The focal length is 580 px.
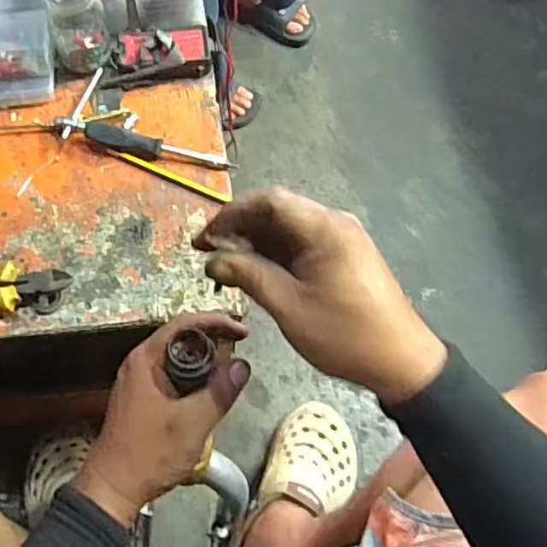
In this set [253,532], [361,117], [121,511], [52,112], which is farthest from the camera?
[361,117]

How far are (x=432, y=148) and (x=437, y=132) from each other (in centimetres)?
4.0

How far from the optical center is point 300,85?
125.3 centimetres

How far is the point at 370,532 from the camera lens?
0.622 metres

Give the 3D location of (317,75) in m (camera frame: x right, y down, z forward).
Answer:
(0.092, -0.447, 1.277)

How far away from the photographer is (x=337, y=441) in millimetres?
949

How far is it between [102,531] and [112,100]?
42.5 cm

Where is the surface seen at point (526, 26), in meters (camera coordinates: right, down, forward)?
(0.598, -0.606, 1.442)

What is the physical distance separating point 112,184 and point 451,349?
369 millimetres

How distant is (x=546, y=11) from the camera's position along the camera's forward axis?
1468mm

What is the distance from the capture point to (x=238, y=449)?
3.236 ft

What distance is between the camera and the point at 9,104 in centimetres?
60.5

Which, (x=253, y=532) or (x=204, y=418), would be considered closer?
(x=204, y=418)

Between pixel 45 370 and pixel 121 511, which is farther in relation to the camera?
pixel 45 370

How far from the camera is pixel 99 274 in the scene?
21.71 inches

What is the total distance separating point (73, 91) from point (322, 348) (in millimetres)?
453

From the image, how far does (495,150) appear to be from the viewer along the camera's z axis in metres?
1.250

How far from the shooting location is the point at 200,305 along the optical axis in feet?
1.821

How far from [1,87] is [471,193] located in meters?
0.920

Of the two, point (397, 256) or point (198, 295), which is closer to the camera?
point (198, 295)

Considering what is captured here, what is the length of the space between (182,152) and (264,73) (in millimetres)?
735

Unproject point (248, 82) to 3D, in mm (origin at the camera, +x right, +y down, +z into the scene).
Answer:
(-60, -424, 1237)

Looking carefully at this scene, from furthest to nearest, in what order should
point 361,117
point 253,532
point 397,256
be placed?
point 361,117
point 397,256
point 253,532
